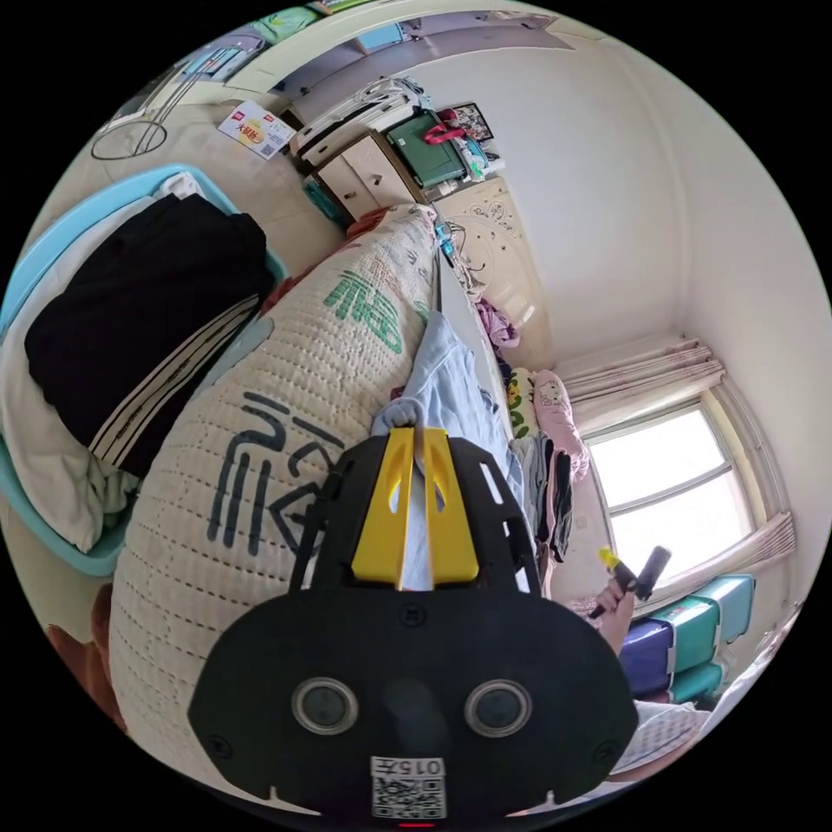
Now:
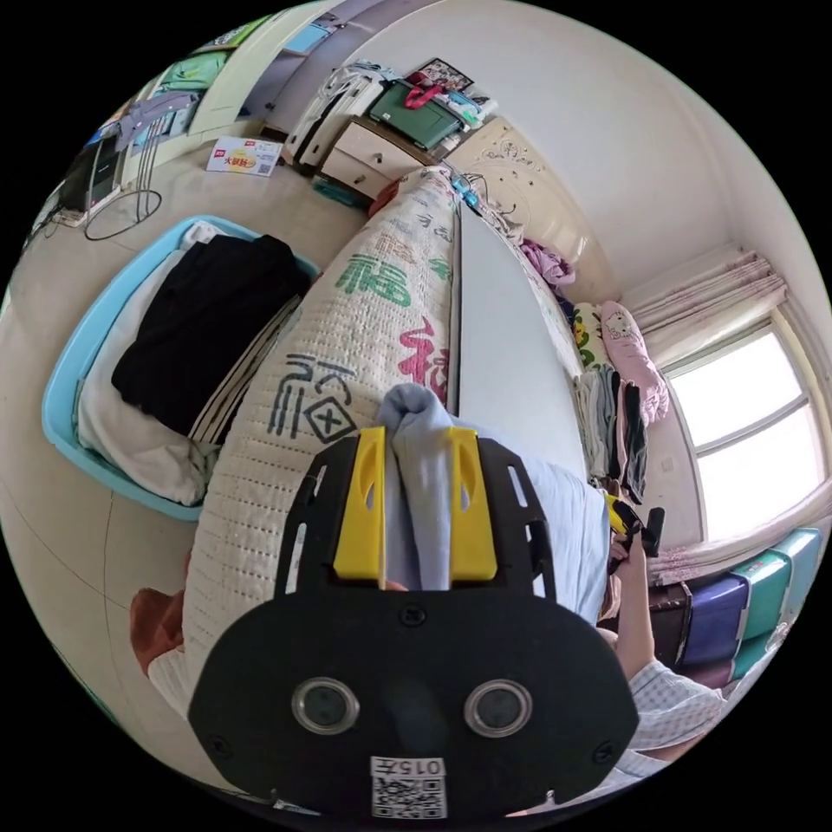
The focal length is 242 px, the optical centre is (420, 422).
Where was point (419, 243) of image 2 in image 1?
[407, 279]
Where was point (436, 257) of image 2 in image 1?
[419, 300]
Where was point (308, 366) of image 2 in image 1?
[279, 421]
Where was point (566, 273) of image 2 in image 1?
[511, 337]
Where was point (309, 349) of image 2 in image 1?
[281, 392]
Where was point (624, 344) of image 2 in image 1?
[554, 411]
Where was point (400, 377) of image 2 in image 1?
hidden
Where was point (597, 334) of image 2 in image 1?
[529, 398]
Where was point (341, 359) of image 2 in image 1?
[324, 418]
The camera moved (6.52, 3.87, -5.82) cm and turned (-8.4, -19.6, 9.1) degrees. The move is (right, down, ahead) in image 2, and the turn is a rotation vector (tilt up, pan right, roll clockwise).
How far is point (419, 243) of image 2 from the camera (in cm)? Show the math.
Match in image 1: (407, 279)
Lens distortion: too large to triangulate
Depth ≈ 43.7 cm
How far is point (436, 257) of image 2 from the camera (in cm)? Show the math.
Match in image 1: (419, 300)
Lens distortion: too large to triangulate
Depth ≈ 44.8 cm
